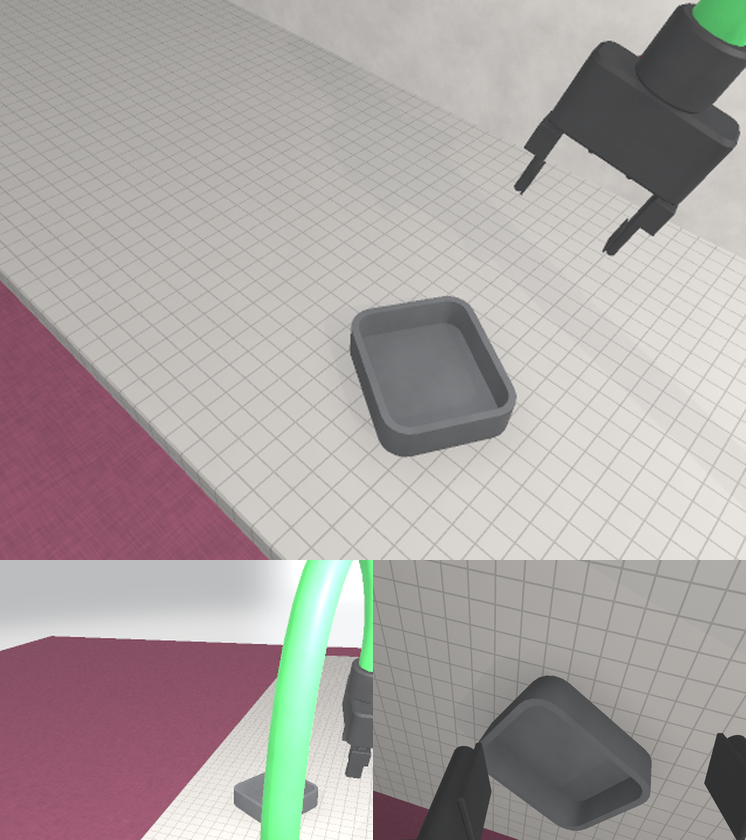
Prompt: Let me know how far beyond the spot at (x=613, y=742) the tray @ (x=566, y=757) sits along the viewing direction. Tell me briefly.
Response: The tray @ (x=566, y=757) is 2.1 inches farther back.

Prompt: Which is the more faraway one, the spot at (x=504, y=708) or the spot at (x=718, y=731)? Tell me briefly.
Response: The spot at (x=504, y=708) is the farther one.

Prompt: Estimate depth: the spot at (x=663, y=835). Tell me briefly.
Response: The depth is 13.4 inches.

Prompt: Need to know the nearer one: the spot at (x=695, y=828) or the spot at (x=419, y=565). Tell me briefly.
Response: The closer one is the spot at (x=419, y=565).

